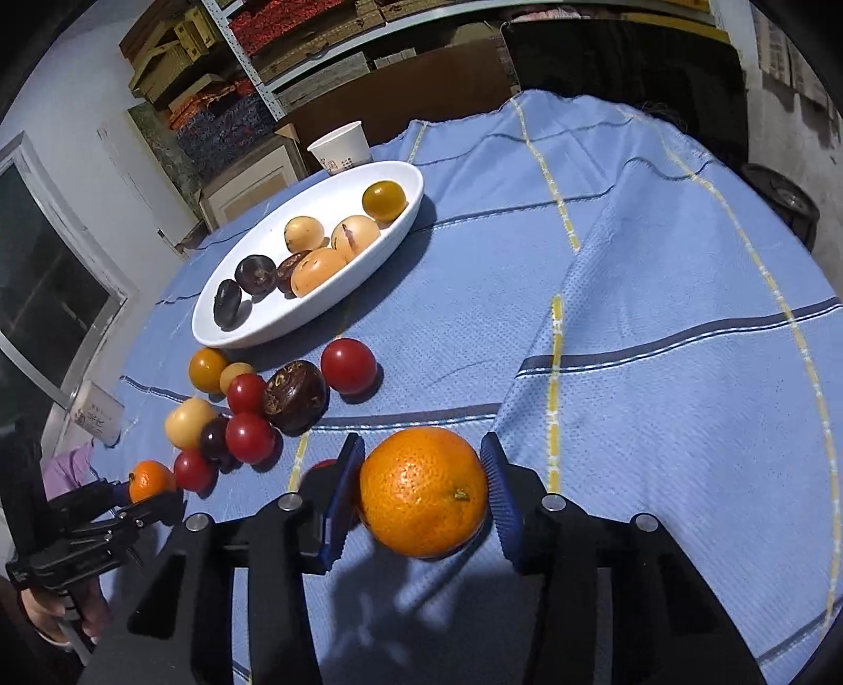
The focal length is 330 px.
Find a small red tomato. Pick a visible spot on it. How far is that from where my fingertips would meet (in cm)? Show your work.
Where the fingertips would meet: pixel (426, 448), depth ~ 12.9 cm
Small red tomato: pixel (349, 367), depth ~ 15.7 cm
Forward = object depth - fingertip depth = 15.7 - 12.9 = 2.8 cm
Right of the fingertips ~ -3.8 cm
Down from the fingertips ~ -3.2 cm
Distance = sqrt(forward**2 + right**2 + down**2) = sqrt(2.8**2 + (-3.8)**2 + (-3.2)**2) = 5.7 cm
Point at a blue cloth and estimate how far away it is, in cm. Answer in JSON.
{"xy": [692, 377], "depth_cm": 10.8}
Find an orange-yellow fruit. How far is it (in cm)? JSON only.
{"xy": [422, 481], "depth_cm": 9.3}
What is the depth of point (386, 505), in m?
0.093
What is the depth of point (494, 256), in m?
0.202
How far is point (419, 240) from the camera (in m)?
0.241
